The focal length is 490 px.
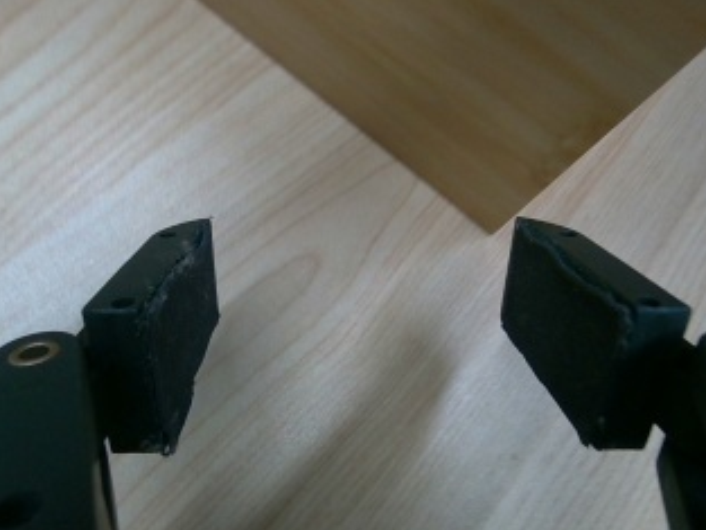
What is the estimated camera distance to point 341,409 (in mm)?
108

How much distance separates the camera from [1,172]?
110mm

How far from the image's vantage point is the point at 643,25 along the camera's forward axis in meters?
0.077

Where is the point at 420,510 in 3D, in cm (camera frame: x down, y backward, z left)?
(5.2, -10.4, -1.4)

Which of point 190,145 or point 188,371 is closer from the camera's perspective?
point 188,371

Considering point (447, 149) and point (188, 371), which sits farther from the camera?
point (447, 149)

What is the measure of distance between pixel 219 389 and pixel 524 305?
6.4 cm

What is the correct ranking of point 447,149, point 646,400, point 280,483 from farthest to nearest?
point 447,149 → point 280,483 → point 646,400

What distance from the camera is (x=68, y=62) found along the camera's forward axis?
0.125 meters

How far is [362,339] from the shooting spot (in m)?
0.115

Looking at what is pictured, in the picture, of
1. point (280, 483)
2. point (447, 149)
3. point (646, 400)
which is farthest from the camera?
point (447, 149)

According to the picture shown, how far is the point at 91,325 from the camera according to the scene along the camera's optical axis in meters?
0.061

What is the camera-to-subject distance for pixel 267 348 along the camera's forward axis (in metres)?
0.110

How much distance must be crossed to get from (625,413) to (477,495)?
0.050m

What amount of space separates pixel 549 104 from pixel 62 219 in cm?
10.8

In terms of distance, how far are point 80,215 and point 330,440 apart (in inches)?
3.03

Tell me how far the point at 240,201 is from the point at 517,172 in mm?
66

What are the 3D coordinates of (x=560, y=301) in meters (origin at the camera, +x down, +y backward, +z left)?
(0.006, -0.079, -0.033)

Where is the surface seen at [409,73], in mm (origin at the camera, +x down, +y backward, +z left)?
(-43, -111, -13)

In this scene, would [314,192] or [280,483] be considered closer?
[280,483]

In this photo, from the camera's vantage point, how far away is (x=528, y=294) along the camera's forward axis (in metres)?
0.088

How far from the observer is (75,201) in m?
0.112

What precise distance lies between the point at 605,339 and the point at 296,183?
82mm
